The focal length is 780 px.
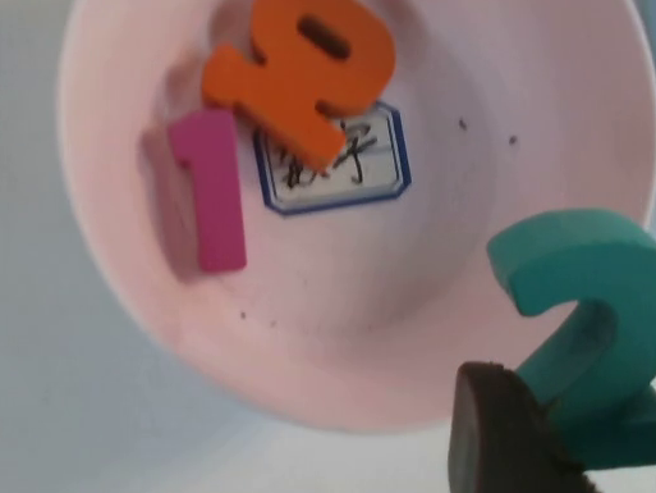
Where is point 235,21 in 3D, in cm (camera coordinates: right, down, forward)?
(-2.3, -5.5, 19.2)

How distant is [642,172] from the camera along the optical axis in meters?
0.176

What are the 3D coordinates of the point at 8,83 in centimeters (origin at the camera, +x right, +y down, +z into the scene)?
(-7.8, -3.9, 18.9)

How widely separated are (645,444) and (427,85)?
11.3cm

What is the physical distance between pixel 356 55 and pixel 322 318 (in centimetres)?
6.4

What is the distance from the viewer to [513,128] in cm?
19.8

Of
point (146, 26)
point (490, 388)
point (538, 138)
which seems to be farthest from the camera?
point (538, 138)

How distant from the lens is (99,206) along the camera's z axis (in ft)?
0.488

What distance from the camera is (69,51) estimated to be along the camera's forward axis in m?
0.142

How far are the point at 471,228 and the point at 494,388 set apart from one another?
0.098m

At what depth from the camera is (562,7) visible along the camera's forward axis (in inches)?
7.17

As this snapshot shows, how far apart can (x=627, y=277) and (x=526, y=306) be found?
0.014 metres

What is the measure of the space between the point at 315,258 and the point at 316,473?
0.174 feet

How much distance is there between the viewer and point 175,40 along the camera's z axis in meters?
0.186

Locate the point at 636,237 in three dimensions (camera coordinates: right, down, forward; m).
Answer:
(0.041, -0.001, 0.107)

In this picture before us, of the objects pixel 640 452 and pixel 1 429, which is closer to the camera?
pixel 640 452

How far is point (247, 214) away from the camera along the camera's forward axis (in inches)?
7.55

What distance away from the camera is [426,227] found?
0.199 meters

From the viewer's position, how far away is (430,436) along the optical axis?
0.196m

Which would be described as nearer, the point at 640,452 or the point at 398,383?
the point at 640,452

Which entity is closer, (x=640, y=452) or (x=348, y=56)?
(x=640, y=452)

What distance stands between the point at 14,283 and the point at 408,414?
3.86 inches

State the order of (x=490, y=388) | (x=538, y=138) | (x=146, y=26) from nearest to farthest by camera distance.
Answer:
(x=490, y=388) < (x=146, y=26) < (x=538, y=138)
